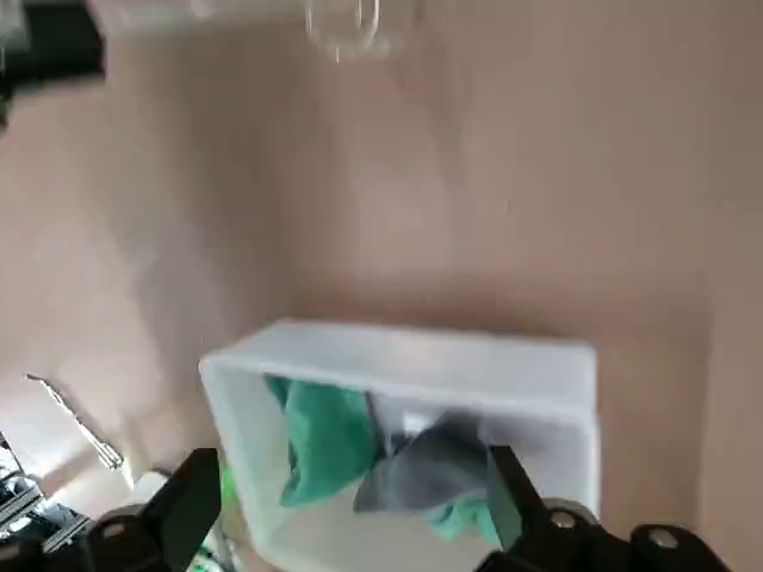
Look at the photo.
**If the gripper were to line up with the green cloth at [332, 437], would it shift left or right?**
left

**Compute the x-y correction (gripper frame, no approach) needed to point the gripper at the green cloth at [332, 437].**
1.7 inches left / 4.9 inches down

